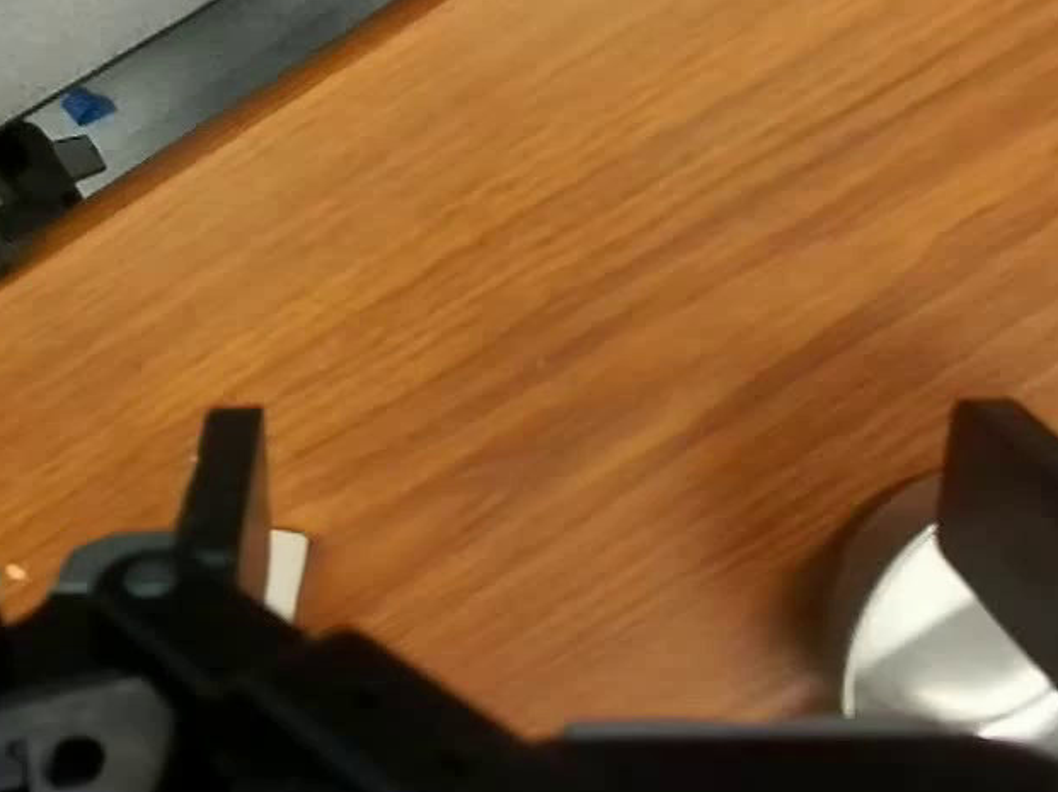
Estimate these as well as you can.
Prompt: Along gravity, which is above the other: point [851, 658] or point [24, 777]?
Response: point [24, 777]

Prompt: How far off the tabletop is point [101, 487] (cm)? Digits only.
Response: 0.0

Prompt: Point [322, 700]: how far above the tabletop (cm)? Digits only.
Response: 26.9

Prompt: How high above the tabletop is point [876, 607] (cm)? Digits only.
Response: 2.0

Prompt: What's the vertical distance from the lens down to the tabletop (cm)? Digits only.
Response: 35.2

